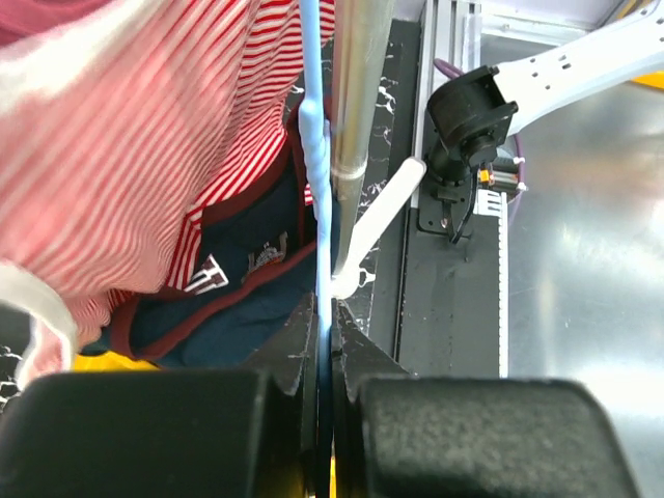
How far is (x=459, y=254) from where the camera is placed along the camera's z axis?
0.509 meters

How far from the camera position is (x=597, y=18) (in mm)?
641

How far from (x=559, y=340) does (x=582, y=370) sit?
0.041m

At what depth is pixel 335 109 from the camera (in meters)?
0.195

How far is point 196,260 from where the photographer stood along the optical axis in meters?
0.361

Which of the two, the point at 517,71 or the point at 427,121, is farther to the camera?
the point at 427,121

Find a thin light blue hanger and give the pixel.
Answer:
(314, 156)

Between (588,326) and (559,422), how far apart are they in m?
0.553

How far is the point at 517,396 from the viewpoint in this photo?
0.033 meters

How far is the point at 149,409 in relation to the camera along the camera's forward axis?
3.2 cm

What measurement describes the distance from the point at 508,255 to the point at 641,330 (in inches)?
7.21

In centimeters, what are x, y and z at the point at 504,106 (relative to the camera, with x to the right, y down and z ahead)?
(17.1, -14.7, 40.2)

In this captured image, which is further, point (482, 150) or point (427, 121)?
point (427, 121)

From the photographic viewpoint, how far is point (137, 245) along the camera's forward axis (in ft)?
0.771

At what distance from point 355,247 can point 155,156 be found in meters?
0.306

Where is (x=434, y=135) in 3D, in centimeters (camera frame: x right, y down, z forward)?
(13.8, -16.1, 55.3)

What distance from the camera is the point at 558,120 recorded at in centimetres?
59.1

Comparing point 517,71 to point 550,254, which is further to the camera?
point 550,254
